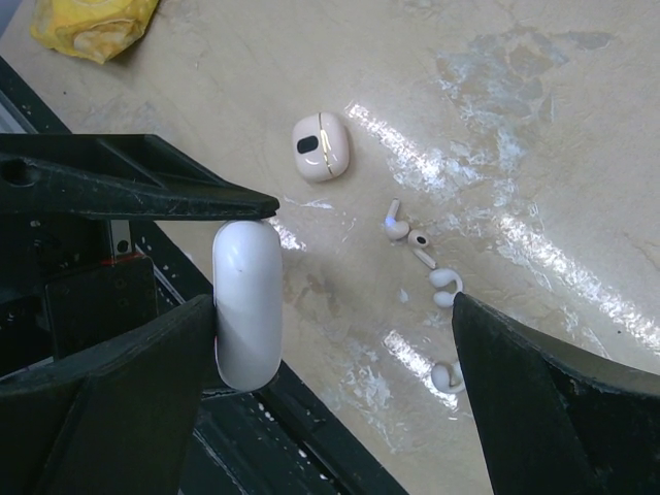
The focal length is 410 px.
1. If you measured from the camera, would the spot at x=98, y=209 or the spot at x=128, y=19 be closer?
spot at x=98, y=209
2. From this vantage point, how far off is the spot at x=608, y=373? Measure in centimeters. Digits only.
7.5
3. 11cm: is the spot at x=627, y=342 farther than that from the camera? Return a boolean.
True
